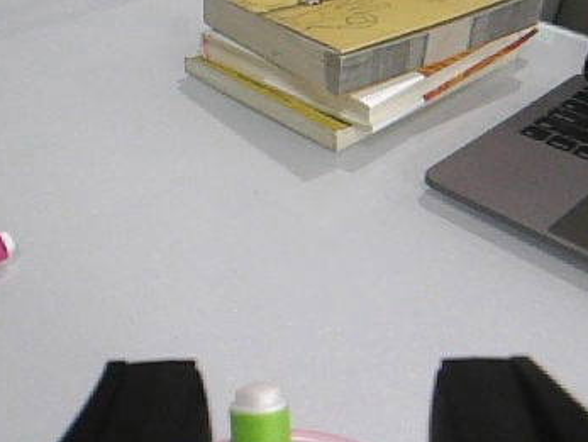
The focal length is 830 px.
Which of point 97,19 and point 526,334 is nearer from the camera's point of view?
point 526,334

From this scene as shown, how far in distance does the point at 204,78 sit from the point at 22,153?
14.7 centimetres

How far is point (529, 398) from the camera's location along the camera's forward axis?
100 mm

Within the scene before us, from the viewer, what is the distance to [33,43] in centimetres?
65.0

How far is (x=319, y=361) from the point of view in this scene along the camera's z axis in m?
0.386

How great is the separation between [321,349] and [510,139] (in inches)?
8.91

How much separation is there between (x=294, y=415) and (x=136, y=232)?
0.496 feet

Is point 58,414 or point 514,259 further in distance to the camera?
point 514,259

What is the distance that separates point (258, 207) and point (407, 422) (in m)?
0.170

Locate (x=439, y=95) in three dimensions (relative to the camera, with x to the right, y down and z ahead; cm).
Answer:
(10.3, -8.9, 58.7)

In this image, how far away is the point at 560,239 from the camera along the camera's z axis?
457 mm

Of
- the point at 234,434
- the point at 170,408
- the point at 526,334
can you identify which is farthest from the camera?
the point at 526,334

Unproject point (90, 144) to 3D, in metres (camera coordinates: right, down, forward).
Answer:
(-0.129, -0.049, 0.531)

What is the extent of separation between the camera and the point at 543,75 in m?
0.643

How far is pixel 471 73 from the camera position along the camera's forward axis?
0.605 metres

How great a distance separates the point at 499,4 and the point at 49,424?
1.340ft

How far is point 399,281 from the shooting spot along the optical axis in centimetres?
43.6

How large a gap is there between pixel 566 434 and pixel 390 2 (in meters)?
0.513

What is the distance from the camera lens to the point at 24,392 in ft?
1.193

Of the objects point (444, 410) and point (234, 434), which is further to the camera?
point (234, 434)

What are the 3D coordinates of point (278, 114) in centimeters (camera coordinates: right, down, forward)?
(-1.0, -7.2, 55.9)

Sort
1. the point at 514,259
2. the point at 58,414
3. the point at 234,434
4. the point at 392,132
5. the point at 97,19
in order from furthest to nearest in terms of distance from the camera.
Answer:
the point at 97,19 → the point at 392,132 → the point at 514,259 → the point at 58,414 → the point at 234,434

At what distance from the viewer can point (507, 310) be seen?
0.421 metres
